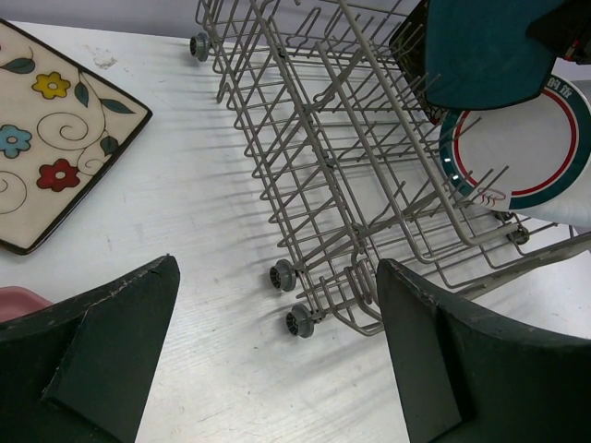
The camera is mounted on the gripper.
> To narrow the gripper's gap from the black floral square plate seen at x=68, y=122, is a move to the left or to the right needed?
left
> In this gripper-camera shot, is the rack seen at x=343, y=140 positioned more than 0.25m from the fingertips, measured point to point? True or false?
true
> Determine whether a 0.11m forward translation of the gripper leaves the fingertips short of the point level with the black floral square plate seen at x=68, y=122. True or false?
true
